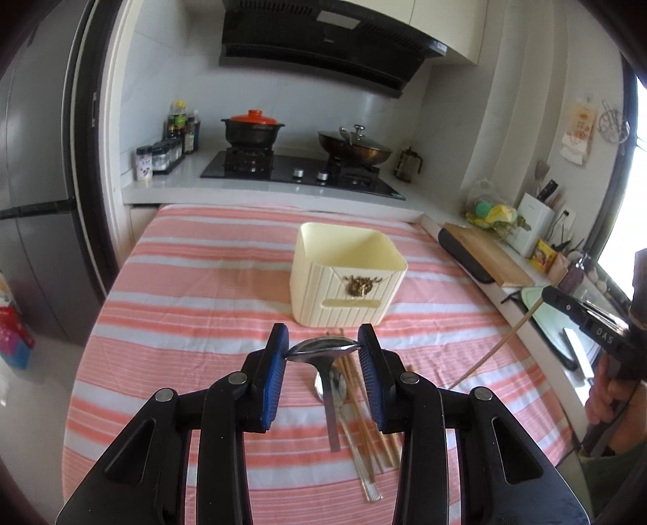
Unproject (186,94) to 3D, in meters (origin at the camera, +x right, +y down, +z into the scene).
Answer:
(-0.642, -0.824, 0.846)

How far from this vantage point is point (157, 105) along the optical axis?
2.162 feet

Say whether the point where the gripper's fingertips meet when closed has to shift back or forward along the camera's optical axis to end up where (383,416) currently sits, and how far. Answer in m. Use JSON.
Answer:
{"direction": "back", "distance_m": 0.069}

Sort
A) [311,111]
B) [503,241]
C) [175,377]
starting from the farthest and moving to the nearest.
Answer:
[311,111] → [503,241] → [175,377]

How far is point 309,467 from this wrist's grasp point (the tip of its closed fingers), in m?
0.214

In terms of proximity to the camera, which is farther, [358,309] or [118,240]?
[118,240]

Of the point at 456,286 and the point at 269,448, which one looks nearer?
the point at 269,448

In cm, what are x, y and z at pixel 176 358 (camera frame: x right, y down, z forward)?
(-20.3, 12.7, 29.0)

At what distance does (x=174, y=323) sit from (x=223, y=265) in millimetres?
166

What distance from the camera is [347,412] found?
0.289m

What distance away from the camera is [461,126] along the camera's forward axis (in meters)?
0.870

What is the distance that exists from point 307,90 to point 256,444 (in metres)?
1.311

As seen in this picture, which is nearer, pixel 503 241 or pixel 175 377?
pixel 175 377

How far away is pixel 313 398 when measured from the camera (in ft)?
0.976

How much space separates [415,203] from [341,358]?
770 mm

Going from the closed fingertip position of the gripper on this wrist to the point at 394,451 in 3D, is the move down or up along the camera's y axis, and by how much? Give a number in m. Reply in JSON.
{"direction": "down", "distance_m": 0.201}

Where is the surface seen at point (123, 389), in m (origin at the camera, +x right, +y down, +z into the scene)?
(-0.261, 0.161, 0.221)

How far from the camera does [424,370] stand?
36.3 cm

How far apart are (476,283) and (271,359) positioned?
72.6 centimetres

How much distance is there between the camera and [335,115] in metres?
1.099

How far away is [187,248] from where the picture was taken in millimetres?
486

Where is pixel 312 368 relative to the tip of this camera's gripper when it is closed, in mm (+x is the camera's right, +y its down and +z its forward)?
(-12, 110, 207)

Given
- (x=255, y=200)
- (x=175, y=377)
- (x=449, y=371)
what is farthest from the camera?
(x=255, y=200)

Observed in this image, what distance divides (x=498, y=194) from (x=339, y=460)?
3.799 ft

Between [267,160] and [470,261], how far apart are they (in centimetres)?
78.2

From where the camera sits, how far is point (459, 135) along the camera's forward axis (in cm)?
89.0

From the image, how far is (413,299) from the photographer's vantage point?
506mm
